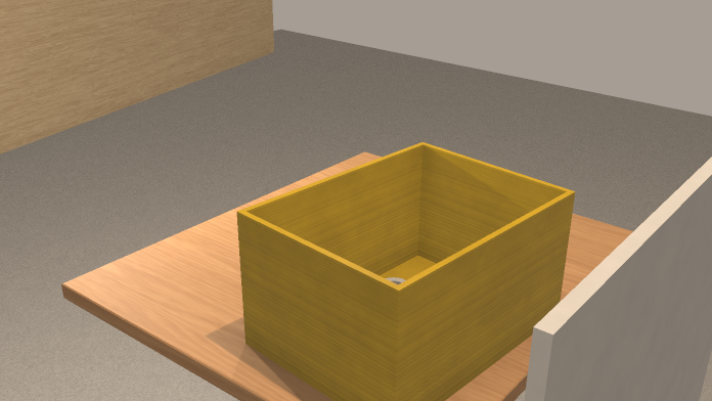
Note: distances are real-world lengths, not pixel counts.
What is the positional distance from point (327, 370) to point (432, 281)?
211 millimetres

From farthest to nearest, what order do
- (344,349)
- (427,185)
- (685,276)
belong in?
(427,185) → (685,276) → (344,349)

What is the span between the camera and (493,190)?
123.0 centimetres

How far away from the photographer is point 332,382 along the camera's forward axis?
40.13 inches

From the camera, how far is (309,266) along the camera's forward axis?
0.979 m

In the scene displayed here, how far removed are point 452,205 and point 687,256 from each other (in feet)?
1.299

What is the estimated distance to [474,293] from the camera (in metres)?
0.999

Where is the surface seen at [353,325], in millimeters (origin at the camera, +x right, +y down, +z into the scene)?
(-3, 157, 951)

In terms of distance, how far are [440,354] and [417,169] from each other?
42.2 centimetres

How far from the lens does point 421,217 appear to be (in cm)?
136.4

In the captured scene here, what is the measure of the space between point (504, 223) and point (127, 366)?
5.755ft

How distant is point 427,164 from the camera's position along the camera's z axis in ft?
4.320

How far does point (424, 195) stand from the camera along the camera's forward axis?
1.344 m

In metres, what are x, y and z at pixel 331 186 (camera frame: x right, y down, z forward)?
(-0.037, -0.021, 1.174)

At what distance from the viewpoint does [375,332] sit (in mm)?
923

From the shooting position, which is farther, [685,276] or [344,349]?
[685,276]

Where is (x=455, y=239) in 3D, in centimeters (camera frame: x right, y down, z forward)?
(17.4, 6.9, 132.1)

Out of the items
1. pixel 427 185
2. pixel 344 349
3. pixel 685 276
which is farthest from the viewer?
pixel 427 185

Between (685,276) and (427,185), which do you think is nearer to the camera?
(685,276)

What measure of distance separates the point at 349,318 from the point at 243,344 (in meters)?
0.264

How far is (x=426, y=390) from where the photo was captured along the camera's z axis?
984 millimetres

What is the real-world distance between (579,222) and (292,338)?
739 mm
